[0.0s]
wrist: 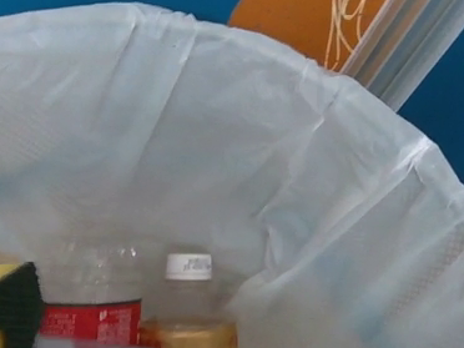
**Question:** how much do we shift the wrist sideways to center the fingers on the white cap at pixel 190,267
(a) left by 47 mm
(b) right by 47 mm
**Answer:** (a)

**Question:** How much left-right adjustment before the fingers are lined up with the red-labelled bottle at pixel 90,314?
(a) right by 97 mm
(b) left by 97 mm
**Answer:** (b)

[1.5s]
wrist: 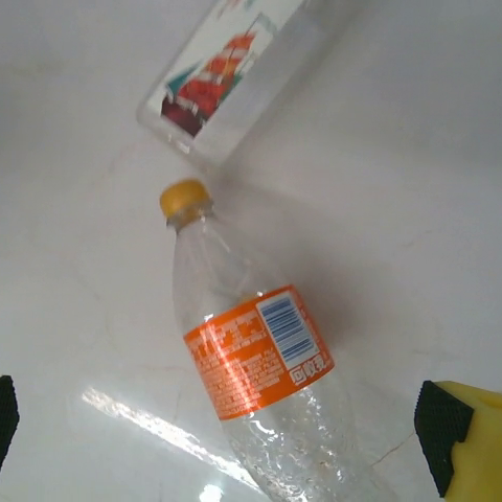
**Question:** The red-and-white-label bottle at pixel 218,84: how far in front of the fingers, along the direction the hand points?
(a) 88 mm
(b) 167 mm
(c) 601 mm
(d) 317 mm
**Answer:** (b)

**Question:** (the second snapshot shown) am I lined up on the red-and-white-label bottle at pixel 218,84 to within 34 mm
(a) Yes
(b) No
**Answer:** (b)

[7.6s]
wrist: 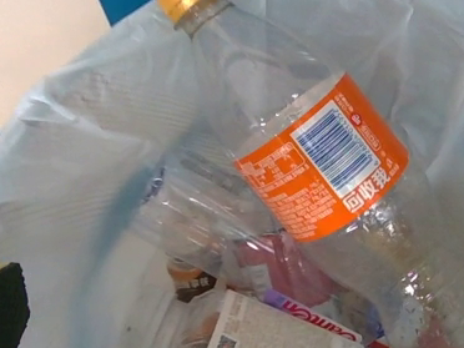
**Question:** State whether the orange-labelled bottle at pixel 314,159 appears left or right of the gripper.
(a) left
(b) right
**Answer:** (b)

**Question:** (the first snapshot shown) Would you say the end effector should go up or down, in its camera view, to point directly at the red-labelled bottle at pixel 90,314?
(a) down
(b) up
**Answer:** (a)

